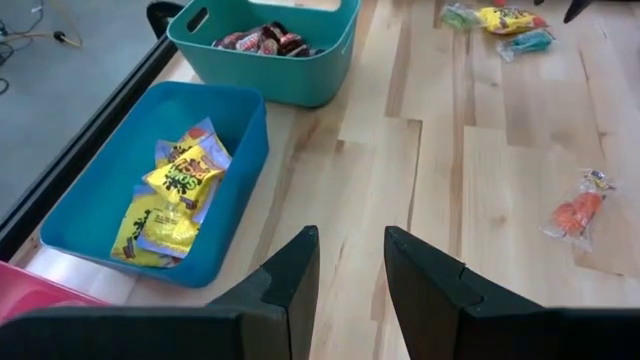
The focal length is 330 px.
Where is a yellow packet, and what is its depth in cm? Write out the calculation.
Location: (507, 20)
Endpoints: (482, 20), (544, 20)
Size in pixels = 544 - 482 = 62 px
True size ≈ 7.8 cm
Depth = focal length × true size / size in pixels = 330 × 7.8 / 62 = 41.5 cm
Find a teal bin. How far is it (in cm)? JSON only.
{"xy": [294, 80], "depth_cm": 33.7}
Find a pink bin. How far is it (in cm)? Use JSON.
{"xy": [30, 293], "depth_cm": 28.1}
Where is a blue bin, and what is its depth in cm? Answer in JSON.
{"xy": [81, 225], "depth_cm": 26.9}
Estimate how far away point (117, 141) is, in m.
0.29
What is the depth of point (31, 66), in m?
2.04
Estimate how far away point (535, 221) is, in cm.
28.2
